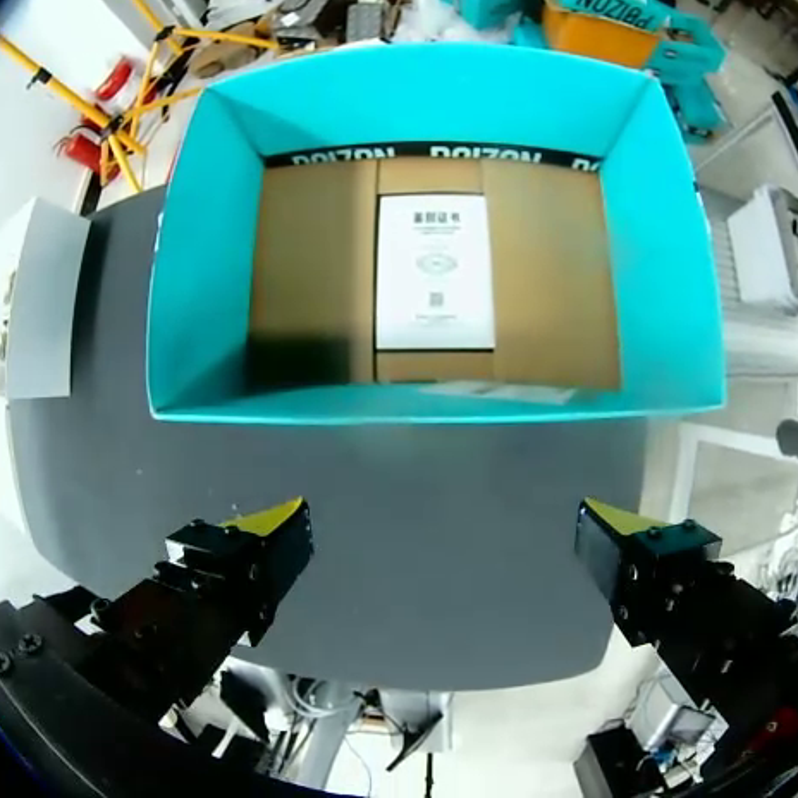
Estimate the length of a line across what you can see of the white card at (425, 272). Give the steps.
Real size ~ 11.2 cm
Edges: (377, 272), (491, 272)
Size in pixels = 491 - 377 = 114 px
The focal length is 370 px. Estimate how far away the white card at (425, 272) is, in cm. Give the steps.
Distance = focal length * real size / size in pixels = 370 * 11.2 / 114 = 36.4 cm
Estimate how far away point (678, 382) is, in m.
0.250
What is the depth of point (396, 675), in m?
0.352
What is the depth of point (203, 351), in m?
0.257
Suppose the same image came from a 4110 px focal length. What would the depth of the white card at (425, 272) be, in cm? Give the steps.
Distance = focal length * real size / size in pixels = 4110 * 11.2 / 114 = 403.8 cm
